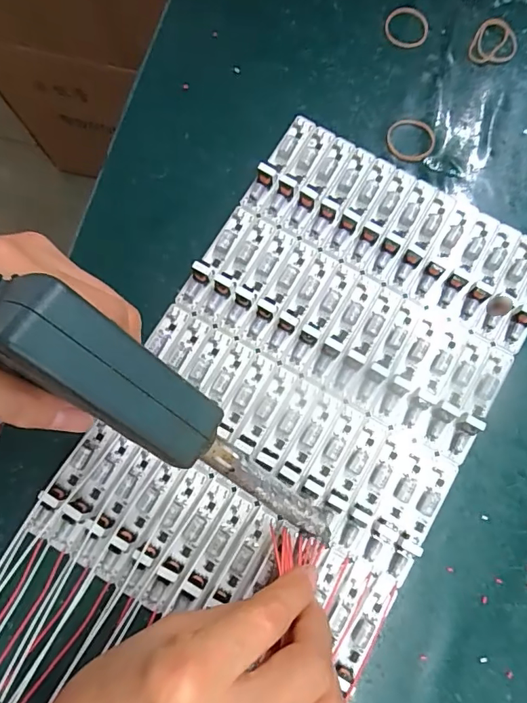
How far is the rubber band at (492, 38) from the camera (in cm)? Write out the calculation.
Edge pixels: (469, 45), (517, 45)
Physical size ≈ 3.3 cm
Apparent size = 517 - 469 = 48 px
Focal length ≈ 460 px
Distance from the camera = focal length · physical size / apparent size = 460 · 3.3 / 48 = 31.6 cm
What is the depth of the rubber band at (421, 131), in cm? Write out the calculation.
Edge pixels: (385, 141), (435, 141)
Physical size ≈ 3.3 cm
Apparent size = 435 - 385 = 50 px
Distance from the camera = focal length · physical size / apparent size = 460 · 3.3 / 50 = 30.4 cm
